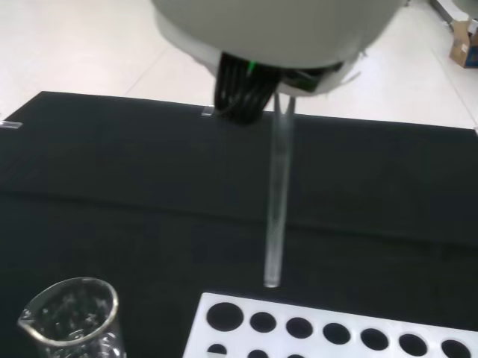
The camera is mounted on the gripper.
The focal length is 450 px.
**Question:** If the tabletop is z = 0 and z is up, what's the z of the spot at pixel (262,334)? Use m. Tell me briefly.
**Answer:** Its height is 0.088 m.

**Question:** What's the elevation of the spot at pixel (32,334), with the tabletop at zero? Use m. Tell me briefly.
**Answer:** It's 0.093 m up.

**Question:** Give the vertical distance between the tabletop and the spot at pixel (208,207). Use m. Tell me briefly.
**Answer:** Its height is 0.000 m.

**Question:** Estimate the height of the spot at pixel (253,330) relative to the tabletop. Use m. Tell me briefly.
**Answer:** It's 0.087 m up.

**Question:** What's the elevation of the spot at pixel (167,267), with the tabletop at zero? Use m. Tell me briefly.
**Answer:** It's 0.000 m up.

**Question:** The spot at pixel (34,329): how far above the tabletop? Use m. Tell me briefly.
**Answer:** Its height is 0.089 m.

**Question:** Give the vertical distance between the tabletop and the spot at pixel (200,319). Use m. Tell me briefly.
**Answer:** It's 0.087 m up.

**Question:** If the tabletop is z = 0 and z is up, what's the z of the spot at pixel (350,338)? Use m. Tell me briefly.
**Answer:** It's 0.085 m up.

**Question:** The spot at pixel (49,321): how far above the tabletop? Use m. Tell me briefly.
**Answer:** Its height is 0.074 m.

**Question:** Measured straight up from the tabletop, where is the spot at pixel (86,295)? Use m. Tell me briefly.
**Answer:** It's 0.082 m up.

